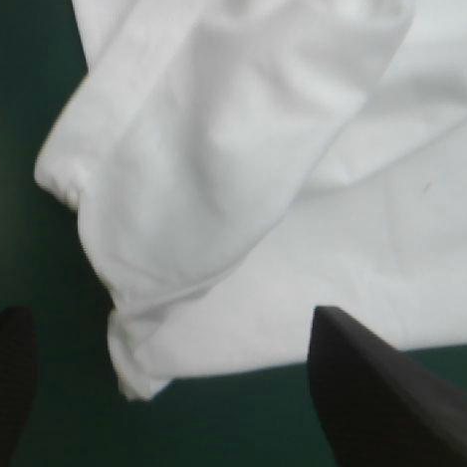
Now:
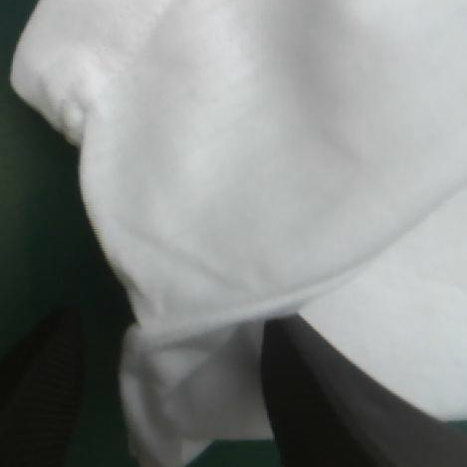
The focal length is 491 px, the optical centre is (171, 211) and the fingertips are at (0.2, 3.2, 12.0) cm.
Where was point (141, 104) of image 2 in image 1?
[110, 187]
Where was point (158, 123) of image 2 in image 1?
[121, 197]
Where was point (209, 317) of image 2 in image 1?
[153, 301]
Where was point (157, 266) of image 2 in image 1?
[125, 275]
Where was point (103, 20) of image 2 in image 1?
[86, 143]
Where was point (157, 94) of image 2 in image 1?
[119, 180]
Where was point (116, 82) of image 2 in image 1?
[96, 176]
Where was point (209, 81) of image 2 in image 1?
[147, 172]
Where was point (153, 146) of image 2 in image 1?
[119, 210]
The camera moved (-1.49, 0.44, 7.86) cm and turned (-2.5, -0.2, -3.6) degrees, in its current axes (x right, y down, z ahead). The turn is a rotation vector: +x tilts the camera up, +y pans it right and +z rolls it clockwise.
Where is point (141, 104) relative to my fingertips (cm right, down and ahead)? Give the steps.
In image 1: (110, 187)
Lens distortion: small
With the camera's turn undone = (110, 187) rotated by (2.5, 0.2, 3.6) degrees = (114, 162)
Parallax in y = 162 − 104 = 58 px
Pixels from centre = 162 − 211 = -49 px
Depth = (focal length × move down − pixels from centre × move ahead) / parallax = (491 × 0.44 − (-49) × 7.86) / 58 = (216.04 − (-385.14)) / 58 = 601.18 / 58 = 10.4 cm
Right of the camera = (x − centre x) × depth / focal length = (141 − 171) × 10.4 / 491 = -0.6 cm
Down from the camera = (y − centre y) × depth / focal length = (104 − 211) × 10.4 / 491 = -2.3 cm
From the fingertips = (right, down, depth) − fingertips = (-0.6, -2.3, 10.4) − (0.2, 3.2, 12.0) = (-0.8, -5.5, -1.6) cm
Between the fingers? no
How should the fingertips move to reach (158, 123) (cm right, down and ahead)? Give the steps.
In image 1: (121, 197)
Lens distortion: small
With the camera's turn undone = (121, 197) rotated by (2.5, 0.2, 3.6) degrees = (124, 172)
Parallax in y = 172 − 123 = 49 px
Pixels from centre = 172 − 211 = -39 px
Depth = (focal length × move down − pixels from centre × move ahead) / parallax = (491 × 0.44 − (-39) × 7.86) / 49 = (216.04 − (-306.54)) / 49 = 522.58 / 49 = 10.7 cm
Right of the camera = (x − centre x) × depth / focal length = (158 − 171) × 10.7 / 491 = -0.3 cm
Down from the camera = (y − centre y) × depth / focal length = (123 − 211) × 10.7 / 491 = -1.9 cm
From the fingertips = (right, down, depth) − fingertips = (-0.3, -1.9, 10.7) − (0.2, 3.2, 12.0) = (-0.5, -5.1, -1.3) cm
Between the fingers? no
